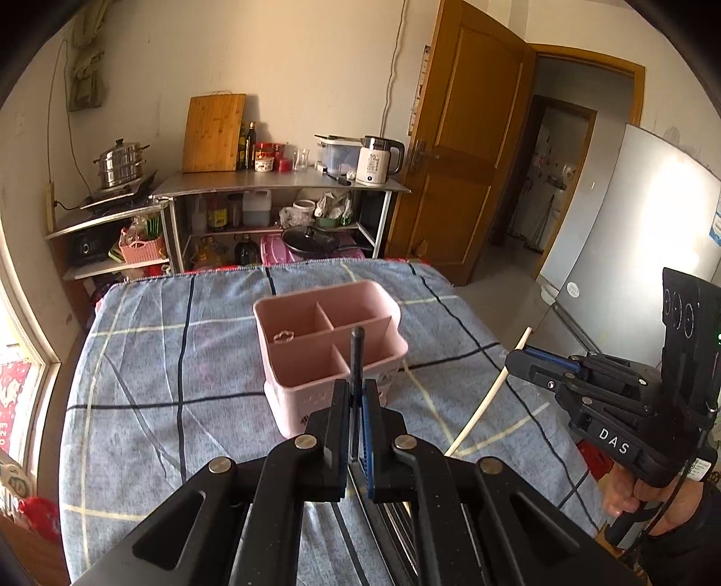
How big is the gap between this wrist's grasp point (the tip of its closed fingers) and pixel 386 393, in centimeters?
26.0

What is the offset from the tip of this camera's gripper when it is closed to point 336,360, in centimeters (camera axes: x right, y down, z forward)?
(-2.2, 1.3, 16.3)

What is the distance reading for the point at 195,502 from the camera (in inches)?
2.01

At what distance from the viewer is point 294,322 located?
306 mm

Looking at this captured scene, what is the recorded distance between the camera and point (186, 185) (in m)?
0.97

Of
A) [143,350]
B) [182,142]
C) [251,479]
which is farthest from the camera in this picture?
[182,142]

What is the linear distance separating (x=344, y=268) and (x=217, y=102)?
1.26 m

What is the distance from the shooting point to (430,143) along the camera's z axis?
1.22m

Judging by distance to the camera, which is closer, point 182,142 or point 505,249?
point 182,142

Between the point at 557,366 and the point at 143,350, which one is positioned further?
the point at 143,350

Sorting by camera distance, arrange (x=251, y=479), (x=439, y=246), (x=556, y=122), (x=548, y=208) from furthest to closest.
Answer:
1. (x=548, y=208)
2. (x=556, y=122)
3. (x=439, y=246)
4. (x=251, y=479)

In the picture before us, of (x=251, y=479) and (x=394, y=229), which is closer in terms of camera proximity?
(x=251, y=479)

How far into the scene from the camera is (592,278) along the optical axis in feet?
2.27

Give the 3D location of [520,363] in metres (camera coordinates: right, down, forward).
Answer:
(0.112, 0.033, 0.164)

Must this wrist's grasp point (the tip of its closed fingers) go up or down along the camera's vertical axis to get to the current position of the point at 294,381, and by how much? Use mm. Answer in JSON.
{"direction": "down", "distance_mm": 35}

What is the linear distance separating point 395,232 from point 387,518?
4.867 ft

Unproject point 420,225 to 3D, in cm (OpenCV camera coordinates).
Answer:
(37.5, -53.7, 155.6)

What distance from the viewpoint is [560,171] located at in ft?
8.68

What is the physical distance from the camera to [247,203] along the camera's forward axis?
1326mm

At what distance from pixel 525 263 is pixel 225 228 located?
3.15 m

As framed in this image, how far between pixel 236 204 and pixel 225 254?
31.0 centimetres

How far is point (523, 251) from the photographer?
3179mm

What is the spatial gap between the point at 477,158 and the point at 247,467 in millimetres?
1776

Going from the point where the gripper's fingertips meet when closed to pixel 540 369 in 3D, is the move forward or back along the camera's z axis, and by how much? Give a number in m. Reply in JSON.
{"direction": "forward", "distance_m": 0.021}

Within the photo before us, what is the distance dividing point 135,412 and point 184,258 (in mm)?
1090

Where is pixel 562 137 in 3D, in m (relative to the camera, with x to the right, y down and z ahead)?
(2.489, -2.171, 2.130)

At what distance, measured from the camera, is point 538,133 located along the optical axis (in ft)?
7.03
